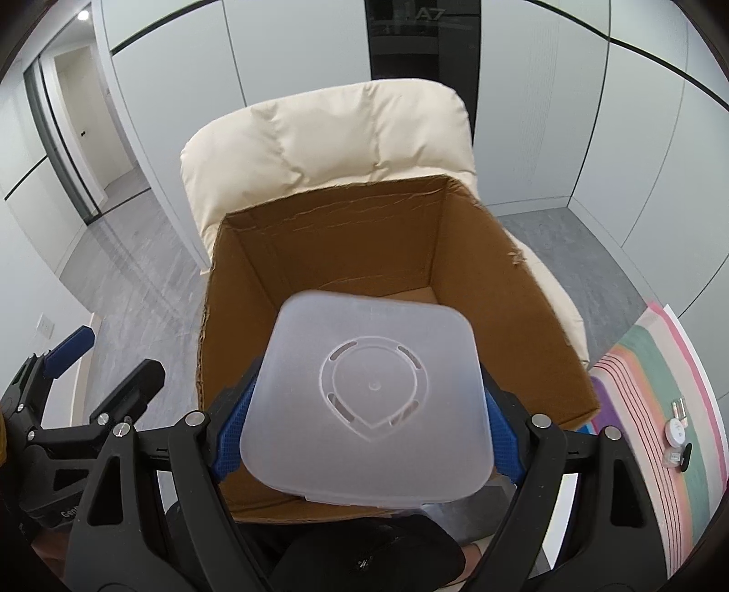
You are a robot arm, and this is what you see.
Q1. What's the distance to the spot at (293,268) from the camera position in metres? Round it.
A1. 0.38 m

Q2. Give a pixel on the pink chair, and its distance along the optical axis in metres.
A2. Not in frame

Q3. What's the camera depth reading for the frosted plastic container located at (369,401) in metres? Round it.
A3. 0.09 m

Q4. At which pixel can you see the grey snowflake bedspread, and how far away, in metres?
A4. Not in frame

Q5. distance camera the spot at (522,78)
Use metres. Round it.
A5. 0.68 m

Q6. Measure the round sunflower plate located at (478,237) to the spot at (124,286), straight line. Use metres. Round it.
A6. No round sunflower plate in this image

